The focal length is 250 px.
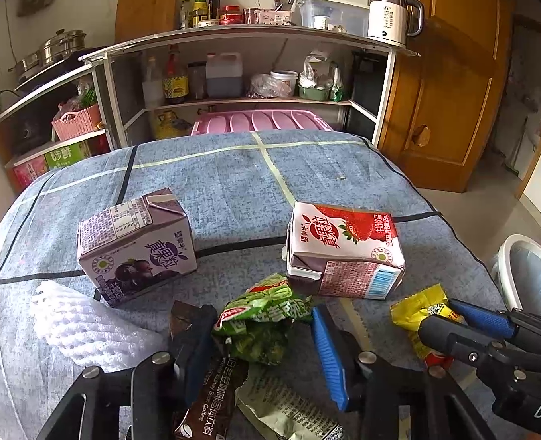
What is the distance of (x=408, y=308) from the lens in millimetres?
127

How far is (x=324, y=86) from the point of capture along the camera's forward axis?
1009 mm

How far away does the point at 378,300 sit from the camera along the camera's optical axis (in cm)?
14.6

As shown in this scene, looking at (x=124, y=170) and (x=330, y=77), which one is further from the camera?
(x=330, y=77)

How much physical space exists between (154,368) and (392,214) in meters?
0.227

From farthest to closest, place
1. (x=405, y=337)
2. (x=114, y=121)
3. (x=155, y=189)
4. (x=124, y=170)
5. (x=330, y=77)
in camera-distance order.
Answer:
(x=330, y=77)
(x=114, y=121)
(x=124, y=170)
(x=155, y=189)
(x=405, y=337)

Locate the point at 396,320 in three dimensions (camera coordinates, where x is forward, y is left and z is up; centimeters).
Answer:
(12.5, -7.7, -5.9)

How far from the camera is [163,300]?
14.2 centimetres

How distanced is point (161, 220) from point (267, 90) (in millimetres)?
1045

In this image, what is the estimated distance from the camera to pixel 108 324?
95mm

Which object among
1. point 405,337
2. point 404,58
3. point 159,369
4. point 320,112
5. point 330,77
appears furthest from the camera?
point 320,112

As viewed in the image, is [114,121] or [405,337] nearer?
[405,337]

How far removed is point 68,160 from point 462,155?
2057 millimetres

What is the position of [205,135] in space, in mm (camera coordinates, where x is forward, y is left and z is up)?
(328, 91, 122)

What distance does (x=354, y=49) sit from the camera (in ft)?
3.256

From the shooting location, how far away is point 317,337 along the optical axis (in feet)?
0.338

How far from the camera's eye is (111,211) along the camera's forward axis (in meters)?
0.125

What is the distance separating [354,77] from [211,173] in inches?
45.33

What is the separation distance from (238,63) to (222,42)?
0.552 feet

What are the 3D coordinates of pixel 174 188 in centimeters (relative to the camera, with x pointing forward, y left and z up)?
(23.6, 9.7, 3.4)

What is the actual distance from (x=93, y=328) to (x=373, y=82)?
1.241 metres

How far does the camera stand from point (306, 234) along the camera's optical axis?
145 mm

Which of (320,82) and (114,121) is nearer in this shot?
(114,121)
